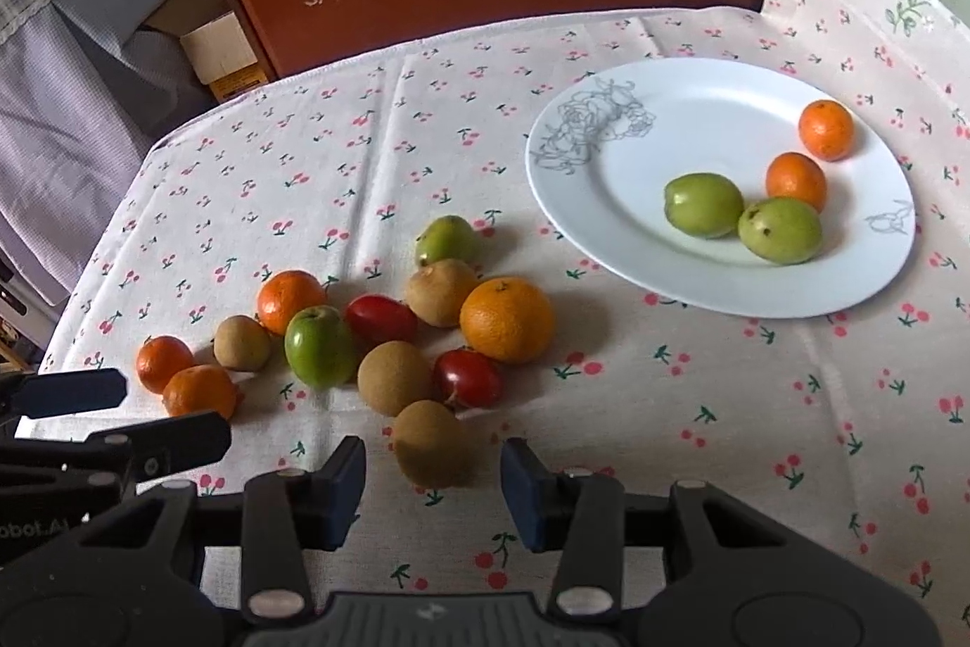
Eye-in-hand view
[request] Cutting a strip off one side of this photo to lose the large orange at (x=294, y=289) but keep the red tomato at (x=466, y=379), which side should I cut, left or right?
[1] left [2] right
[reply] [1] left
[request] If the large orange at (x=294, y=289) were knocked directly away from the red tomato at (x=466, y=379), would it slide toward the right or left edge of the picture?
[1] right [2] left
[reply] [2] left
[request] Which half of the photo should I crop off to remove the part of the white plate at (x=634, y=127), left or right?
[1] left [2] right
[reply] [2] right
